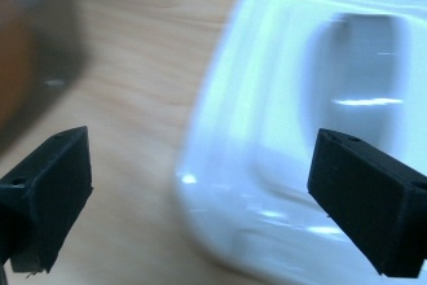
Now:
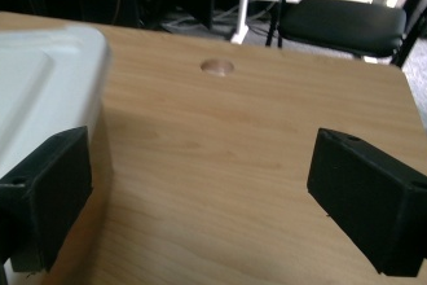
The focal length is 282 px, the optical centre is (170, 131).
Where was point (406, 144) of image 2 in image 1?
out of view
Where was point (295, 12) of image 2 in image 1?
out of view
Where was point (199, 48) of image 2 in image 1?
out of view
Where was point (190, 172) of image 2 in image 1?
[215, 52]
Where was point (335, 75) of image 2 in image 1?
out of view
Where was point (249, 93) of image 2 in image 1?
out of view
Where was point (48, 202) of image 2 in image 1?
on the gripper
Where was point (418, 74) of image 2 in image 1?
out of view
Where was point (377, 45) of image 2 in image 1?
out of view
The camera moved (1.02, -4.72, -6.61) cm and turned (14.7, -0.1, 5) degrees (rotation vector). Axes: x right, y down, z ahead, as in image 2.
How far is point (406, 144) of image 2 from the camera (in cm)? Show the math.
Same point in image 1: out of view, so can't triangulate
Depth by eye ≈ 29.2 cm
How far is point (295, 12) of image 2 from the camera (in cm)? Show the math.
Same point in image 1: out of view, so can't triangulate
Depth by eye ≈ 102.1 cm
